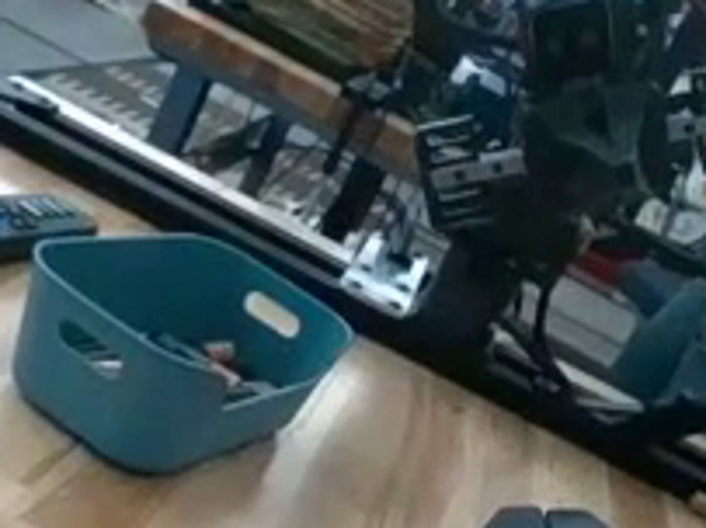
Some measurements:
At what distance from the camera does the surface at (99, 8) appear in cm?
583.1 cm
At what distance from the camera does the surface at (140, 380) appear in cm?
46.9 cm
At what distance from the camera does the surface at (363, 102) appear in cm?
183.0 cm
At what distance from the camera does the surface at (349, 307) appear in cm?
76.7 cm
